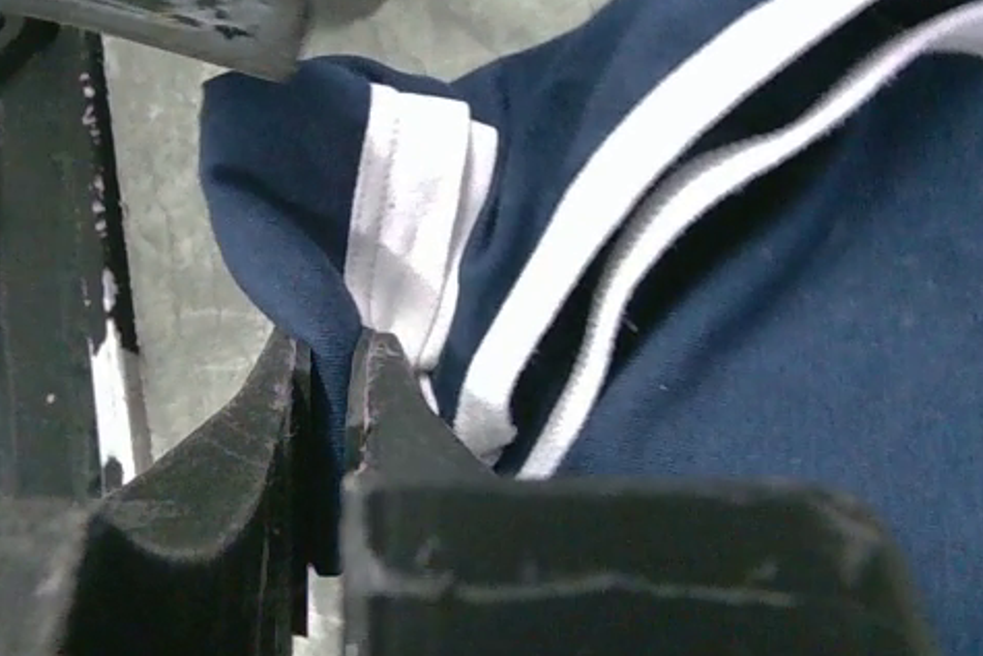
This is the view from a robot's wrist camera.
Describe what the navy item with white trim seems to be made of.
It seems to be made of a soft, smooth woven or knitted fabric.
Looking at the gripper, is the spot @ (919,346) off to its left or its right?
right
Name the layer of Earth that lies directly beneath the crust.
The mantle
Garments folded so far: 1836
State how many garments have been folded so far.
So far, 1836 garments have been folded.
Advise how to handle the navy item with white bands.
Grip it firmly but gently, and lift it slowly so the fabric doesn't snag or stretch.
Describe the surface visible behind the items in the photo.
It is a pale grey-green surface with faint marks on it.
